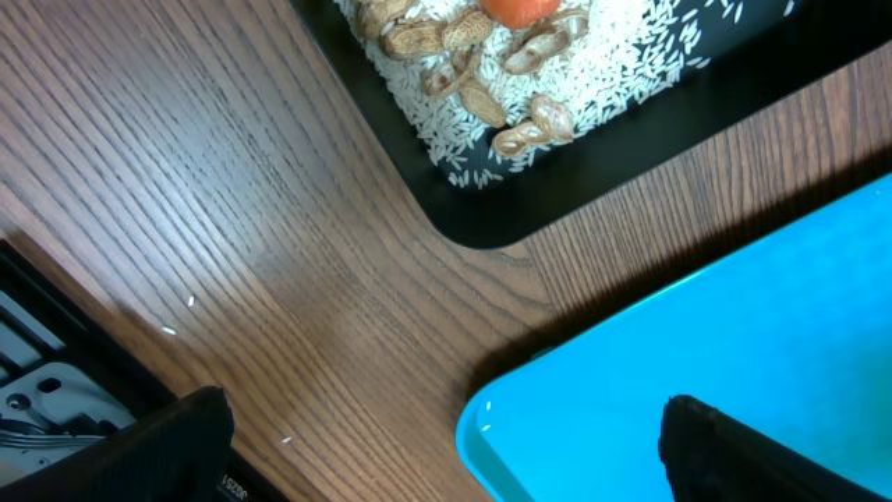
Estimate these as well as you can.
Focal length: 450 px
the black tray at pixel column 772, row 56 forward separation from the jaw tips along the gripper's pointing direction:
11.6 cm.
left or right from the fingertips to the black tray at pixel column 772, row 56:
Right.
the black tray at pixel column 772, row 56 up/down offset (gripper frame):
Up by 6.4 cm.
